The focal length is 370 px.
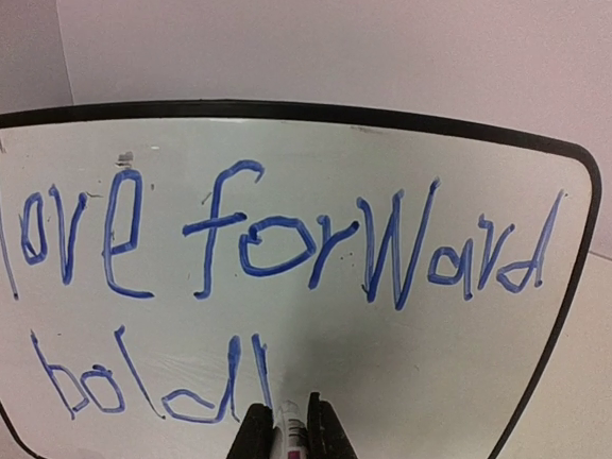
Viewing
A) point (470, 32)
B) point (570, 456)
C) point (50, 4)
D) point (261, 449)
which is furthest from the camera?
point (50, 4)

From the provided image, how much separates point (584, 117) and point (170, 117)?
470 mm

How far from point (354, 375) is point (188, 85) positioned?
0.535 m

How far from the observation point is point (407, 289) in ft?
0.438

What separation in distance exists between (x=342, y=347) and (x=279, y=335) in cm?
2.6

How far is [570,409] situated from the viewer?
242 millimetres

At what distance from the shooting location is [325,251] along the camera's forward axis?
0.128 metres

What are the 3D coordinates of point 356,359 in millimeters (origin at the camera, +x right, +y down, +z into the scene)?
(21, 53, 142)

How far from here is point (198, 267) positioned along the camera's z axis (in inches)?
5.01

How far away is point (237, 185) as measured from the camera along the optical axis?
0.119 metres

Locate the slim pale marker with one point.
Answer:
(287,446)

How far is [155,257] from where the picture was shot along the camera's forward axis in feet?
0.411

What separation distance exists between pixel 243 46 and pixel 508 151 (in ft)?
1.463

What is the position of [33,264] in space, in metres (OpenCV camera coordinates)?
(-0.115, 0.014, 0.124)

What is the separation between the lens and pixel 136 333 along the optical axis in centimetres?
13.5

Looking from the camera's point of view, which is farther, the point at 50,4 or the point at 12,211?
the point at 50,4

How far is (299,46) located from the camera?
0.442 m

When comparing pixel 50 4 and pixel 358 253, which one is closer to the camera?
pixel 358 253
